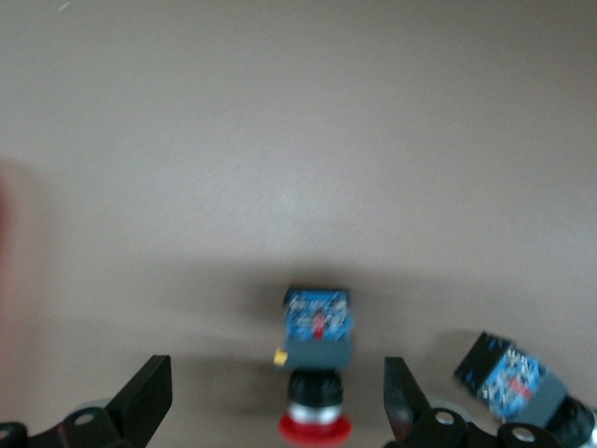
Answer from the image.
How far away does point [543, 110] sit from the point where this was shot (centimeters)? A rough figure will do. Approx. 22 centimeters
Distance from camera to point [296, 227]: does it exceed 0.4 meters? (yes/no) No
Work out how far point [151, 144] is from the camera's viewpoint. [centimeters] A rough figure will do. Approx. 21 centimeters
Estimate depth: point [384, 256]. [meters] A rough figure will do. Approx. 0.21 meters
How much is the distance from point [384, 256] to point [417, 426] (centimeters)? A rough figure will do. Approx. 12 centimeters
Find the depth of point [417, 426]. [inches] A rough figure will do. Approx. 4 inches
